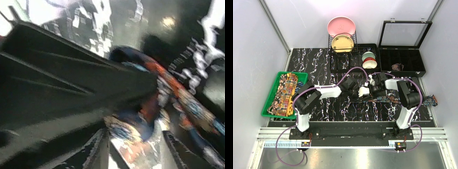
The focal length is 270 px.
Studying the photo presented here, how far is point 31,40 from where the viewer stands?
151mm

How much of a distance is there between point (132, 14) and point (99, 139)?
7.2cm

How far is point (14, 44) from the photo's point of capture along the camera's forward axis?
0.477 feet

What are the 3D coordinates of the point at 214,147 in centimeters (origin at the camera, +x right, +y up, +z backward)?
(5.1, -3.1, -13.1)

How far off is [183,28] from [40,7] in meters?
0.276

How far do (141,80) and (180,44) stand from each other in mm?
31

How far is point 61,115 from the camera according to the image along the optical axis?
12.4 cm

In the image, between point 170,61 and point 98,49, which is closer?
point 170,61

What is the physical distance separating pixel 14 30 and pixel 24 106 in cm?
4.0

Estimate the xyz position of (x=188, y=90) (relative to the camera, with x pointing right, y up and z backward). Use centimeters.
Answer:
(3.8, -0.3, -13.3)

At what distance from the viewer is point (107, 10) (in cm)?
18.1

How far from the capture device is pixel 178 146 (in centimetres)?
11.4

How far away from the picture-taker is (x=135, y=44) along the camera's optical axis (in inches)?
6.50

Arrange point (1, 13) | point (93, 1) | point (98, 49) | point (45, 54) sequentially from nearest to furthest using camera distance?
point (45, 54) < point (93, 1) < point (98, 49) < point (1, 13)

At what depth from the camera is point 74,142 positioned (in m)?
0.154

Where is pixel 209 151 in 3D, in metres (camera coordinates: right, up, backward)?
(0.049, -0.034, -0.133)

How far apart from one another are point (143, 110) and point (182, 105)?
0.023 m

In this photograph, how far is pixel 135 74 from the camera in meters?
0.147

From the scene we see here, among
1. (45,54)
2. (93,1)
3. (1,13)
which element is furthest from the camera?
(1,13)

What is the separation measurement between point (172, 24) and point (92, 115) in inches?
2.24

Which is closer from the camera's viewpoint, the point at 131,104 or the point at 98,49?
the point at 131,104

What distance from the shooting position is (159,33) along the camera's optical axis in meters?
0.137

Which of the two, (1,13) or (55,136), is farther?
(1,13)
